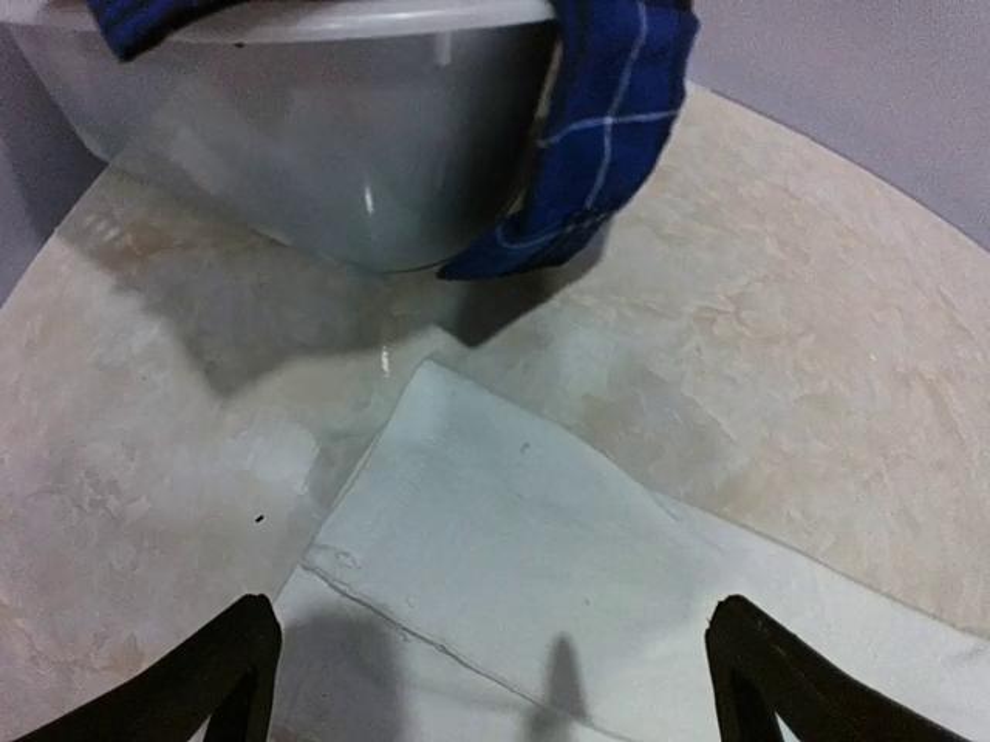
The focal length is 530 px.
Along the gripper's pointing direction, the garment at 616,96 lies ahead of the fingertips by twelve centimetres.
Aligning the TCP with the garment at 616,96 requires a shift to the right.
Measured at the fingertips, my distance to the white cloth at 559,586 is eleven centimetres.
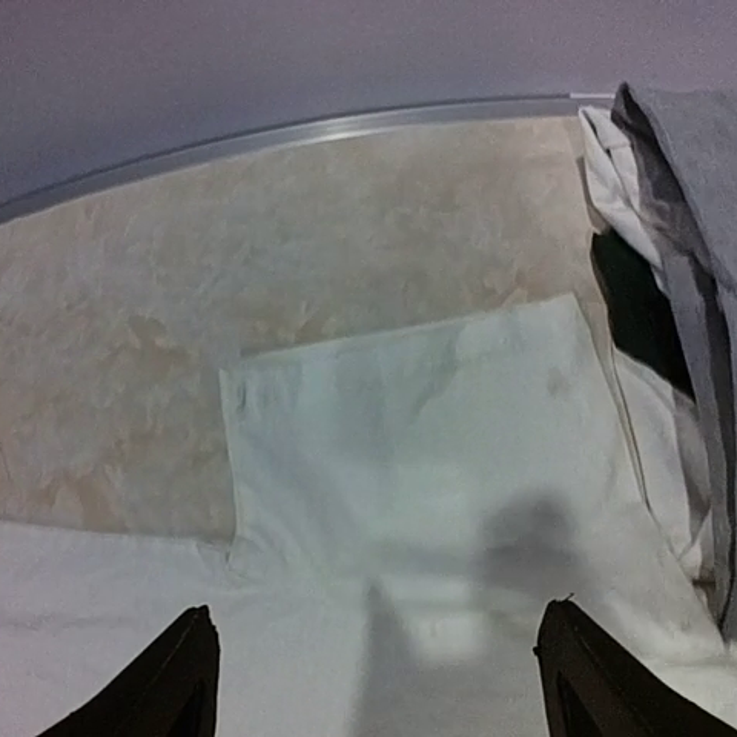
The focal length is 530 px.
Along the gripper's pointing direction, the white cloth at 610,161 lies ahead of the fingertips by nineteen centimetres.
Aligning the TCP with the white cloth at 610,161 requires a shift to the right.
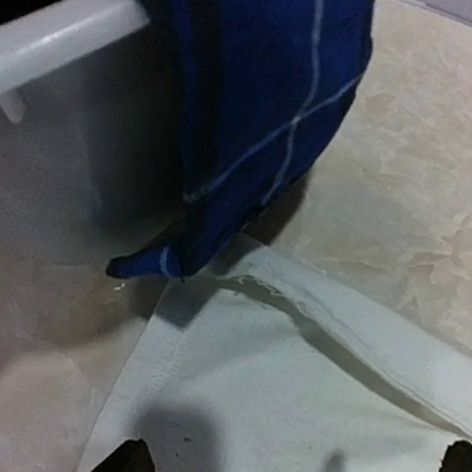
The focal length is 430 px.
Along the gripper's pointing direction, the white cloth at 296,411 lies ahead of the fingertips by seven centimetres.
